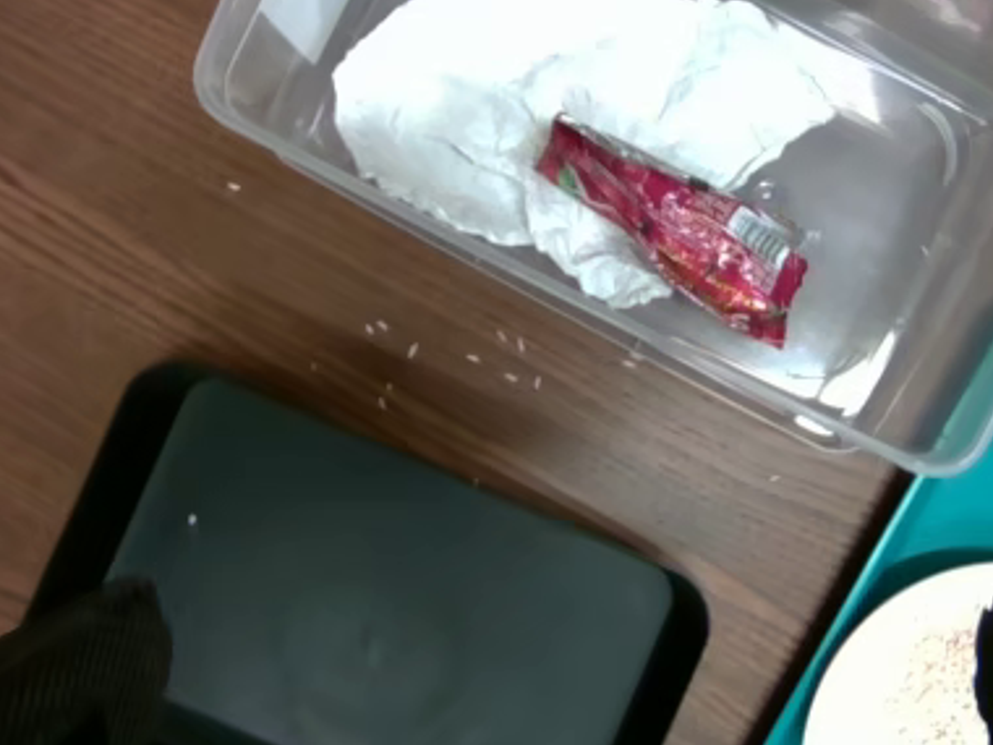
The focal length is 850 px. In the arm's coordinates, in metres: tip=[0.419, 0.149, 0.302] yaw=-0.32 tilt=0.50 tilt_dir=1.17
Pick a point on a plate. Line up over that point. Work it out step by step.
Plate: at (897, 688)
Spot straight below the gripper: (548, 424)
Offset right in the image ≈ 0.164 m
Offset up in the image ≈ -0.120 m
Image right, in the arm's axes = (cos(yaw), sin(yaw)) = (cos(-0.32), sin(-0.32)) = (0.949, -0.315)
Image up, in the arm's axes = (-sin(yaw), cos(yaw)) = (0.315, 0.949)
Move = offset right × image right + offset up × image up = 0.164 × (0.949, -0.315) + (-0.120) × (0.315, 0.949) = (0.118, -0.166) m
New position = tip + move = (0.419, 0.149) + (0.118, -0.166) = (0.537, -0.017) m
Length of the move = √(0.118² + (-0.166)²) = 0.204 m
Lined up before moving (within 0.02 m)? 0.204 ≥ 0.02, so no
